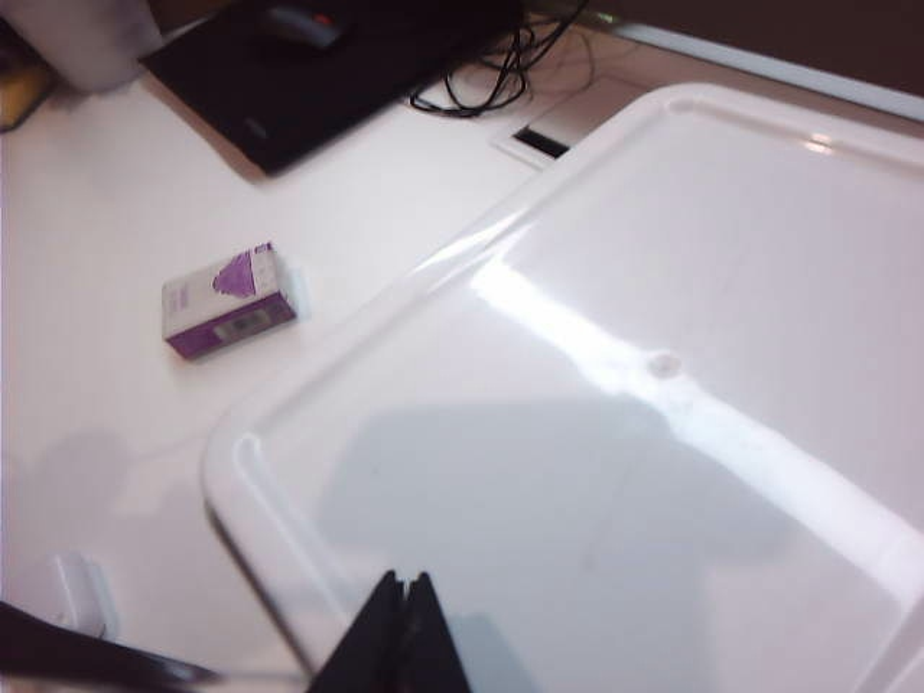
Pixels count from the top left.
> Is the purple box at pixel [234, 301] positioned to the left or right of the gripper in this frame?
Easy: left.
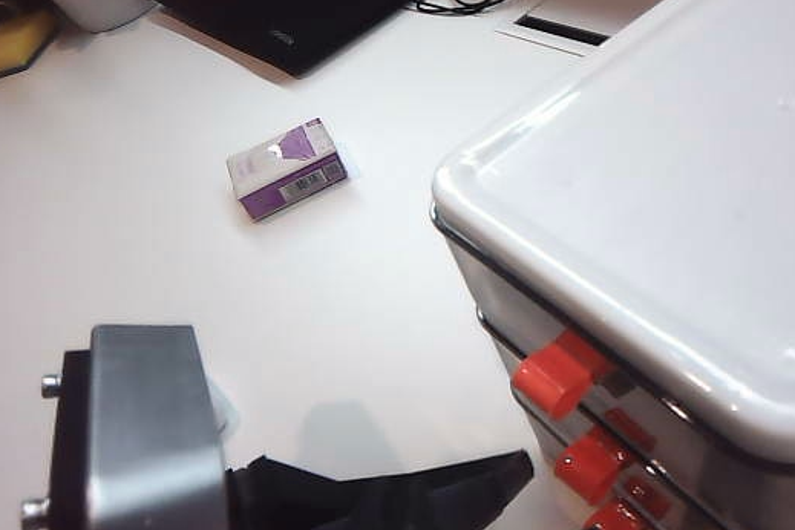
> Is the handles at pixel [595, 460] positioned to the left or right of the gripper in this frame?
Easy: right.
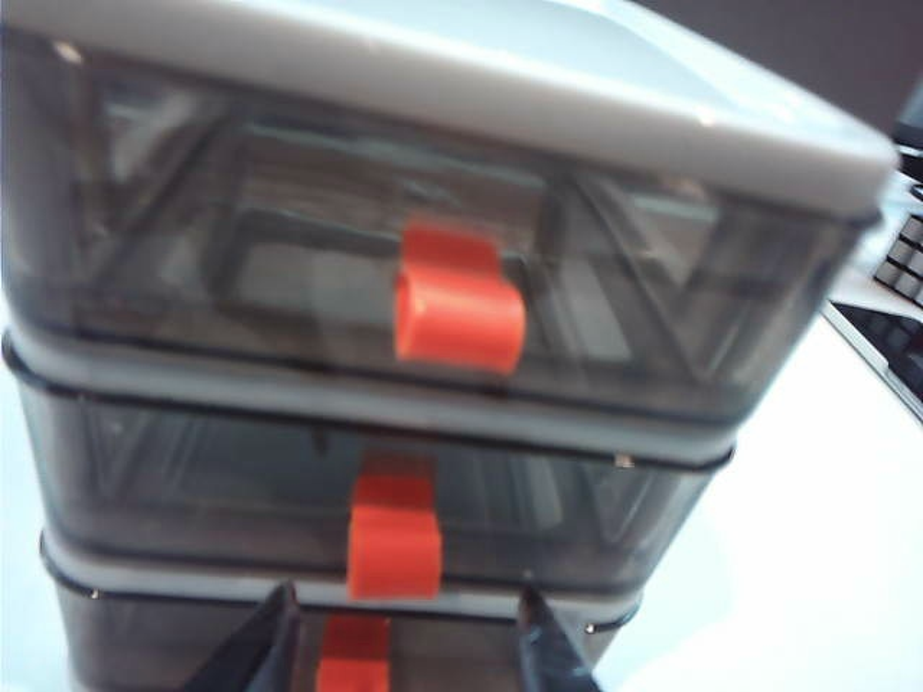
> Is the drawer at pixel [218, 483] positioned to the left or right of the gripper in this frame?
Easy: left.
